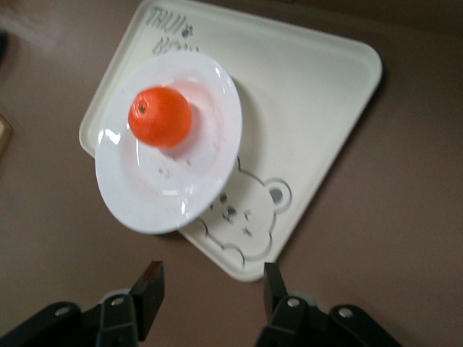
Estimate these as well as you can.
The gripper, to aim squarely at the plate near (155, 189), must move in the image up.
The approach-axis offset between the TCP and the orange near (160, 113) is 15.6 centimetres.
To line the gripper up with the plate near (155, 189), it needs to move 9.0 centimetres to the left.
Measured in the wrist cam image, the orange near (160, 113)'s vertical distance from the end effector's aim line is 10.9 centimetres up.
With the gripper as reference, the orange near (160, 113) sits to the left.
The picture puts the plate near (155, 189) at a depth of 37.0 centimetres.
